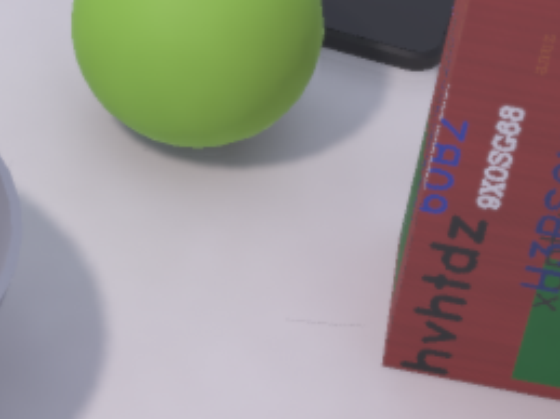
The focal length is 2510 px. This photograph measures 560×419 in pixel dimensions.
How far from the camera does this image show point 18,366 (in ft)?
2.38

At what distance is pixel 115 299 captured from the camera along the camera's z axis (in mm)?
752

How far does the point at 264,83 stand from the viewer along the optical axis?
774mm

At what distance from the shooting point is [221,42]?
763 millimetres

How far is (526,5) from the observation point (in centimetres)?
65.9

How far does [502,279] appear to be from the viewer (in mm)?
719

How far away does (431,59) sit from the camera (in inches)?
33.80

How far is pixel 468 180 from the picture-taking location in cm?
69.8
